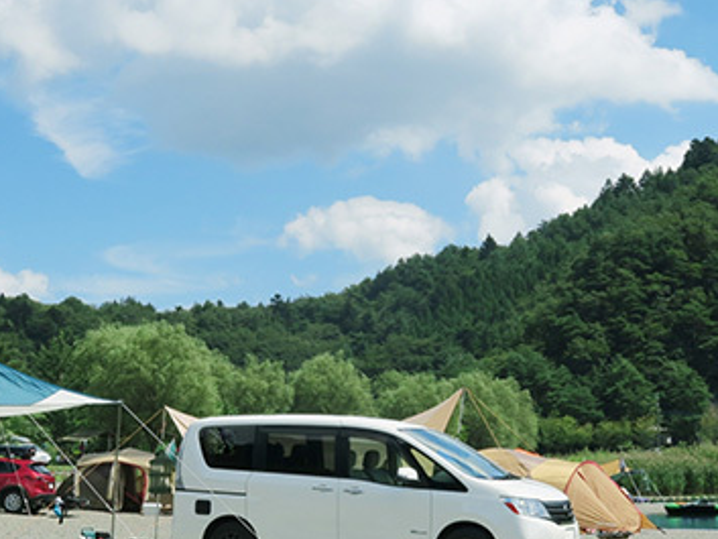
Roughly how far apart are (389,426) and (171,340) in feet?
192

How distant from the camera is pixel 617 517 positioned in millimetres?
23555

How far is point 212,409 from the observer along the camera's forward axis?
233 ft

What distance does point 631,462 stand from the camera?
2043 inches

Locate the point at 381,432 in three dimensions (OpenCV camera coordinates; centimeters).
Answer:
(29, 213, 1558)

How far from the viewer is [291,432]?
52.2 feet

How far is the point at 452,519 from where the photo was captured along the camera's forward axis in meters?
15.2

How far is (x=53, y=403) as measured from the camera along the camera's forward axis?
12.9m

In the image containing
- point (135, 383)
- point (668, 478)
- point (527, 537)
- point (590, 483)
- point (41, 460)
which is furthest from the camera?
point (135, 383)

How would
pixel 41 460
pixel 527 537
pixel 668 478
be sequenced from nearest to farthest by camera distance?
pixel 527 537, pixel 41 460, pixel 668 478

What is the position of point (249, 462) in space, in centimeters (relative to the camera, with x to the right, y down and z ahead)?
(-149, 264, 1602)

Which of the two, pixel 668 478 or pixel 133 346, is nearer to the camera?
pixel 668 478

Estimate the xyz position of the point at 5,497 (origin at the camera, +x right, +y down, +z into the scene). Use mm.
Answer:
(-9764, 6292, 31731)

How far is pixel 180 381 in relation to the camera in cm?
7039

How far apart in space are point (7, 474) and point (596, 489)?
1671cm

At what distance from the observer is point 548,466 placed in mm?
23687

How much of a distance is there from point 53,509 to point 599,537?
15.9 m

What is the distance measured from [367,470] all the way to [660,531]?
505 inches

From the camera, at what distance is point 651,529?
27116 millimetres

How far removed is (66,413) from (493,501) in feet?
187

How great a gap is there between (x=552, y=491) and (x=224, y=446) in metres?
4.44

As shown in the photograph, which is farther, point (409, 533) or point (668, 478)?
point (668, 478)
